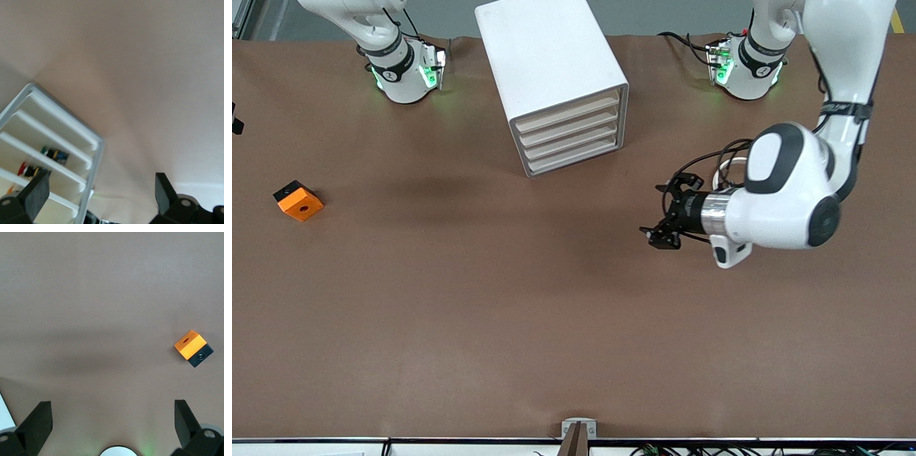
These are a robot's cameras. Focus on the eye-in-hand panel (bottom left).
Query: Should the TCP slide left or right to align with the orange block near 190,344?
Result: right
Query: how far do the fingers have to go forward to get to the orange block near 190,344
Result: 15.8 in
